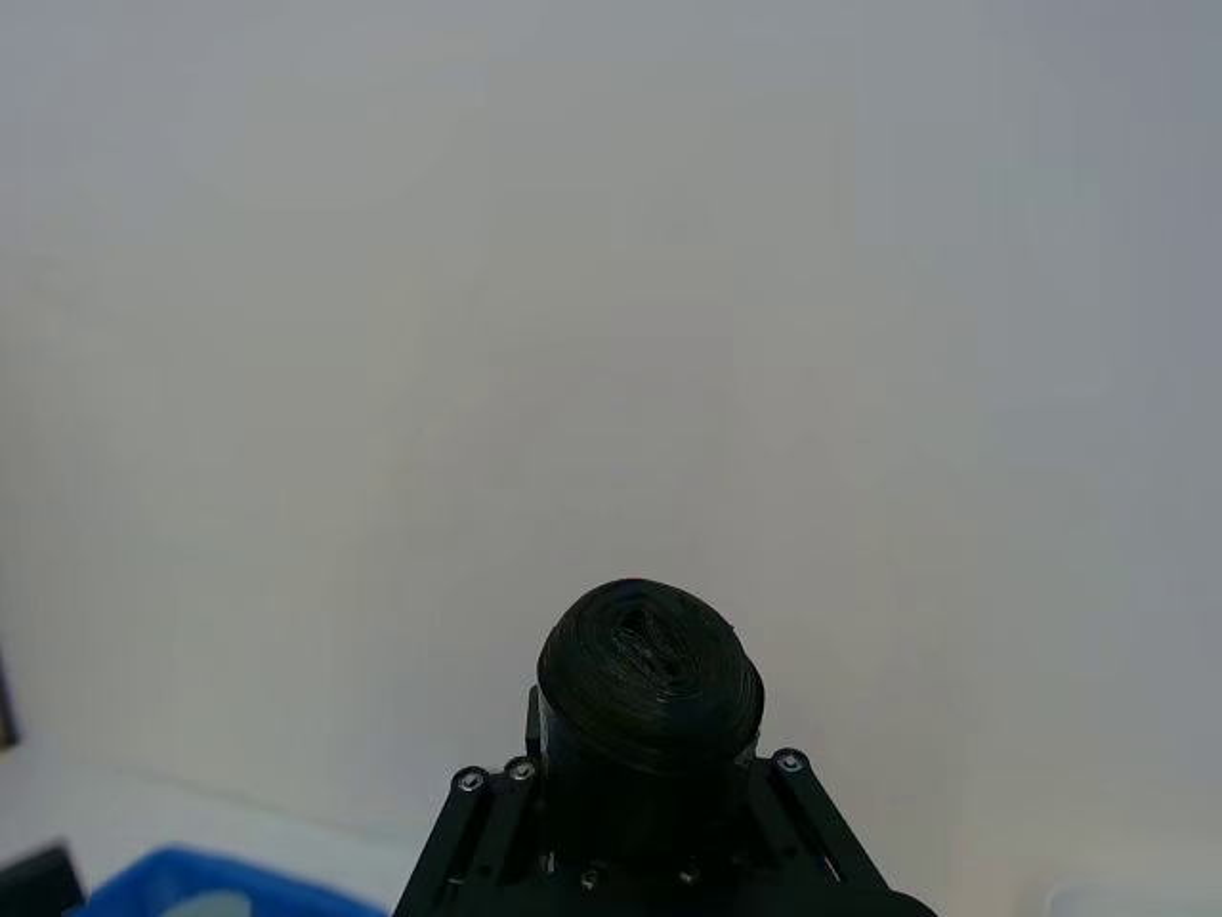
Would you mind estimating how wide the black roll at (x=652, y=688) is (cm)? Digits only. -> 3.4
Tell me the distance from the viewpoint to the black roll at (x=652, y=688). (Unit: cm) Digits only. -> 11.5
